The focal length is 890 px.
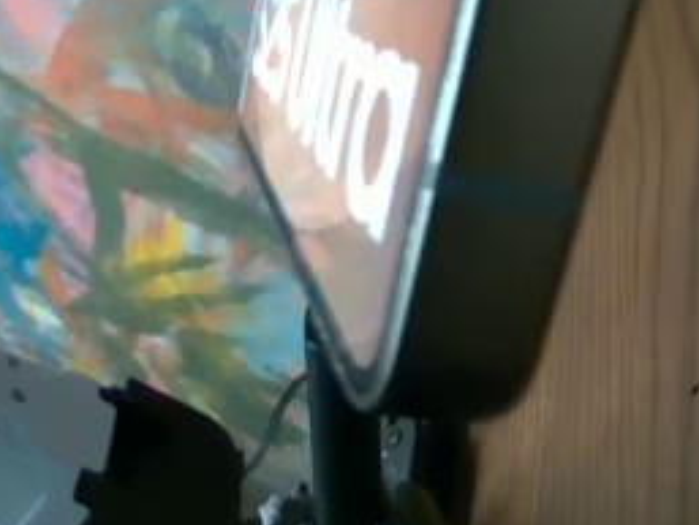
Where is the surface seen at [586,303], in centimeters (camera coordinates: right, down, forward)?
(10.8, 1.8, 40.9)

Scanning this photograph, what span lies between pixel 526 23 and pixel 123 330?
140.3cm

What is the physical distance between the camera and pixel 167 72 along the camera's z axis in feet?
3.089

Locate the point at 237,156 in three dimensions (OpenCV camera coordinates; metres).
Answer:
(-0.131, -0.124, 1.027)

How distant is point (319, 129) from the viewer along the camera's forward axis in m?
0.066

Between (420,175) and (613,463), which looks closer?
(420,175)

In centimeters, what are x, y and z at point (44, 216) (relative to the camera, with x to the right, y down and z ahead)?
(-41.5, -6.3, 118.7)

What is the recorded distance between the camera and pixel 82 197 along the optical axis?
1.140 metres

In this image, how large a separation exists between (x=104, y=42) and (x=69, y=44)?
4.4 centimetres

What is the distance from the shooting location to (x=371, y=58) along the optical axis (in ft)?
0.174

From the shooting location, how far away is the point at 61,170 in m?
1.106

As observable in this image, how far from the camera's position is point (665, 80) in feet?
1.451

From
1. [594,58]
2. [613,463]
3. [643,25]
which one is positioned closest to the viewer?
[594,58]

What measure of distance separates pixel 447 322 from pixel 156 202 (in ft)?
3.642

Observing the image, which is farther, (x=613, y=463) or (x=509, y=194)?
(x=613, y=463)

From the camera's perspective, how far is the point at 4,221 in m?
1.215

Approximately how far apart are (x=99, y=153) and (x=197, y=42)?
245mm

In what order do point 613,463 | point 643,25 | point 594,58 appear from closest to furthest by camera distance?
point 594,58 < point 613,463 < point 643,25

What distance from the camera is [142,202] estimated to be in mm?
1126

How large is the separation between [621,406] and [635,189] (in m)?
0.114

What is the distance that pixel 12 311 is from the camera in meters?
1.404

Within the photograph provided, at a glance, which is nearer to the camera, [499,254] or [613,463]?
[499,254]

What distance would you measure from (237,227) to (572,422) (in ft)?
2.622
